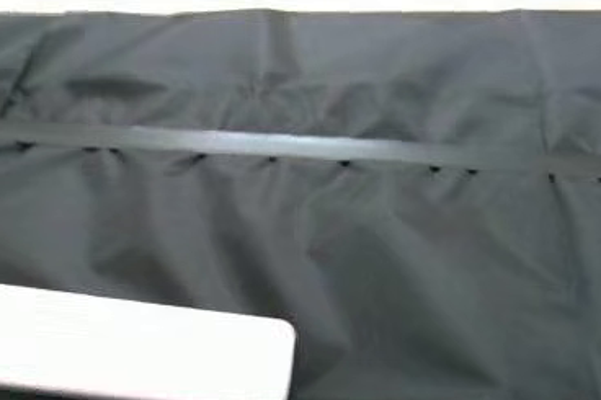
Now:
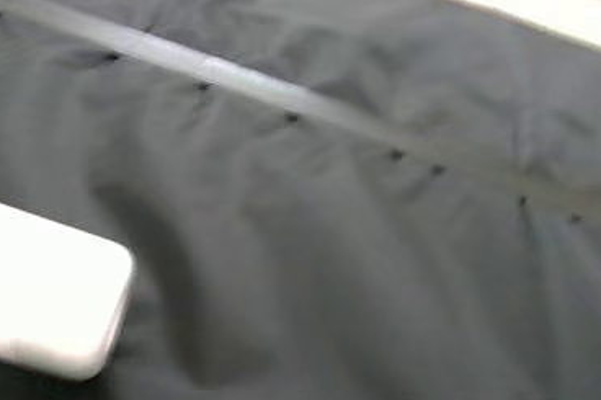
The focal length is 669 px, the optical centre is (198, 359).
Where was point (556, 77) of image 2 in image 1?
[577, 57]
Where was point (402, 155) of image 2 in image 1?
[439, 168]
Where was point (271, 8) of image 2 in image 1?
[314, 79]
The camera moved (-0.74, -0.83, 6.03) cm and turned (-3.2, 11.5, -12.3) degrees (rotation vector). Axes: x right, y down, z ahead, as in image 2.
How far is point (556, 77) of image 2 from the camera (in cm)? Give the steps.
Match in image 1: (577, 57)
Lens distortion: small
Corrected for the turn = (577, 57) rotated by (3.2, -11.5, 12.3) degrees = (476, 111)
Parallax in x = 476 − 556 = -80 px
Pixels from centre = 476 − 198 = 278 px
Depth = (focal length × move right − pixels from centre × move ahead) / parallax = (669 × (-0.74) − 278 × 6.03) / (-80) = (-495.06 − 1676.34) / (-80) = -2171.4 / (-80) = 27.1 cm
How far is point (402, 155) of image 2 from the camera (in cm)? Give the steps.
Match in image 1: (439, 168)
Lens distortion: small
Corrected for the turn = (439, 168) rotated by (3.2, -11.5, 12.3) degrees = (336, 179)
Parallax in x = 336 − 402 = -66 px
Pixels from centre = 336 − 198 = 138 px
Depth = (focal length × move right − pixels from centre × move ahead) / parallax = (669 × (-0.74) − 138 × 6.03) / (-66) = (-495.06 − 832.14) / (-66) = -1327.2 / (-66) = 20.1 cm
